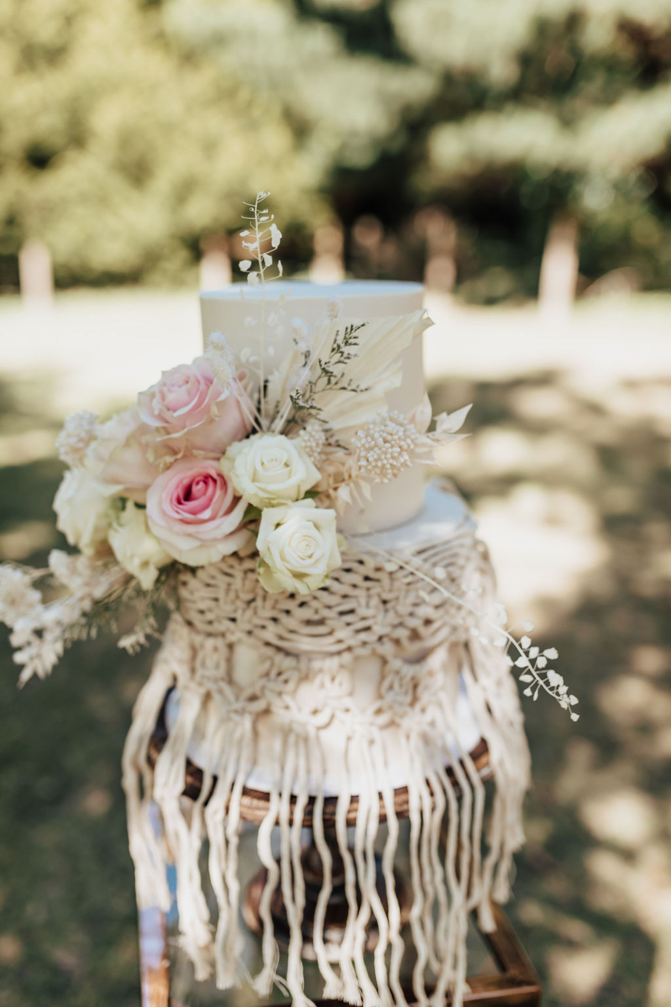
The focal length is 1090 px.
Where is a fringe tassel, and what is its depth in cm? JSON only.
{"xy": [327, 875], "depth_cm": 76.6}
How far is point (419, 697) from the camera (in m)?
0.81
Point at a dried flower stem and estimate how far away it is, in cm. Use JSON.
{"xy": [489, 623], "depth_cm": 72.1}
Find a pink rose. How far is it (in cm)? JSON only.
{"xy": [197, 408], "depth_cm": 71.8}
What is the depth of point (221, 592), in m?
0.78
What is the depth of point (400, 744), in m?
0.80
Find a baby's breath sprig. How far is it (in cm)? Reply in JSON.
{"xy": [255, 277], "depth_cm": 72.3}
